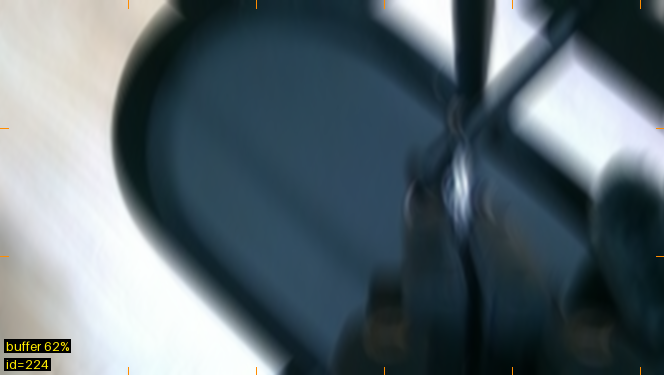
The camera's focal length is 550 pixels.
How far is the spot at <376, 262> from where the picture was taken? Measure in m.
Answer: 0.274 metres.
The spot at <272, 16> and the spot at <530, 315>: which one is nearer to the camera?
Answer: The spot at <530, 315>.
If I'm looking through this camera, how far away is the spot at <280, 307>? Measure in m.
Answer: 0.282 metres.
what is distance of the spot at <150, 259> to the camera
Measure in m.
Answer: 0.304 metres.
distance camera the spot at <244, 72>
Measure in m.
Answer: 0.309 metres.
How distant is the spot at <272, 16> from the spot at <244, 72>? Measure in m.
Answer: 0.034 metres.
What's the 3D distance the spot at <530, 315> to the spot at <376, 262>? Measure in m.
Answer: 0.203 metres.
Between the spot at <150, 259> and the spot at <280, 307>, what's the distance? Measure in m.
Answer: 0.075 metres.
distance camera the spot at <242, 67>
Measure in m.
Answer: 0.310 metres.
